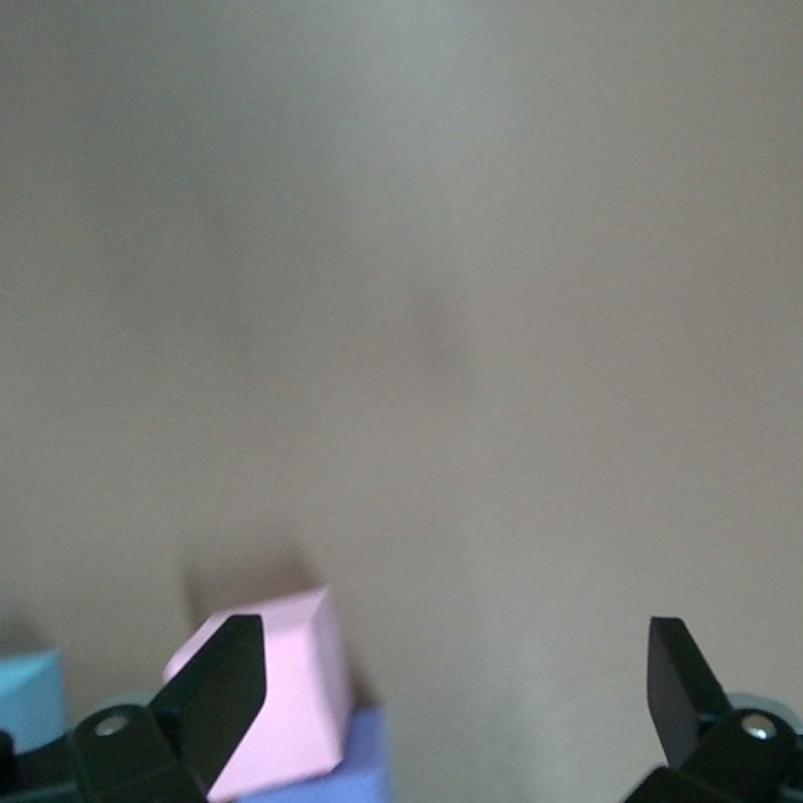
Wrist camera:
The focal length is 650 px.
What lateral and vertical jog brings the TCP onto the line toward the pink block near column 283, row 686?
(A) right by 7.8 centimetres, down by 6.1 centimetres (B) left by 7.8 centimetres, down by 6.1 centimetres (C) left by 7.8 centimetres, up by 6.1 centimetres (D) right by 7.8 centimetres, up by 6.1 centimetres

B

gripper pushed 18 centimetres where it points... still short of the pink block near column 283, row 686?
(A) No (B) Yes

A

